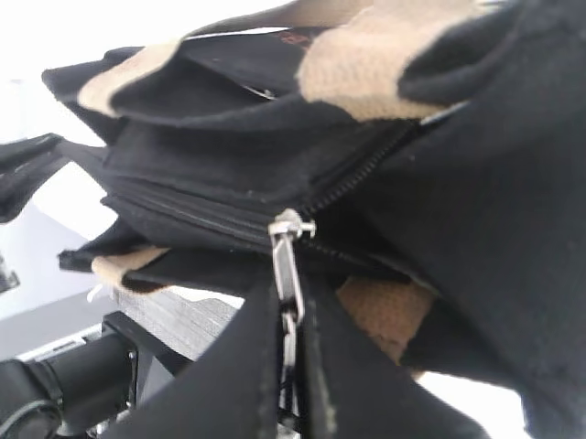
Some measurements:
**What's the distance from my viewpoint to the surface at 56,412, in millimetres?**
506

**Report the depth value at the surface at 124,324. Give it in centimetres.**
59.3

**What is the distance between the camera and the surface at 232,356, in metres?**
0.075

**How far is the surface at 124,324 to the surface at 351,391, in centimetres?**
59.2

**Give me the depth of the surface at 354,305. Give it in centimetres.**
11.6

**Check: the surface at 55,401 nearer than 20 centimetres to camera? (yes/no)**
No.

